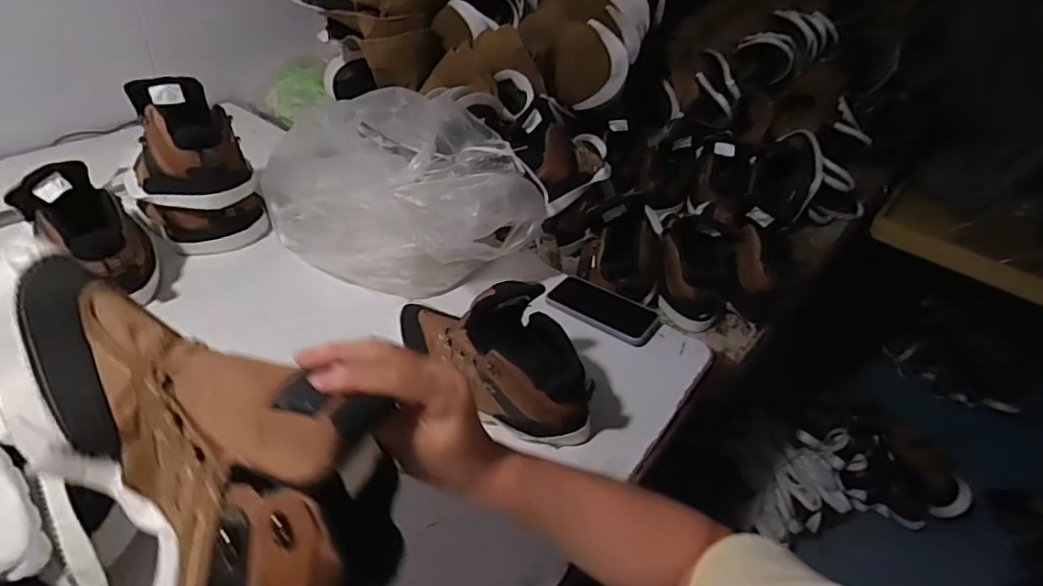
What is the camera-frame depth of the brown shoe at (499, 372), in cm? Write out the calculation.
Edges: (403, 344), (573, 344)
Real size across the view ≈ 19.8 cm
Size in the image = 573 - 403 = 170 px
Focal length ≈ 560 px
Depth = focal length * real size / size in the image = 560 * 19.8 / 170 = 65.2 cm
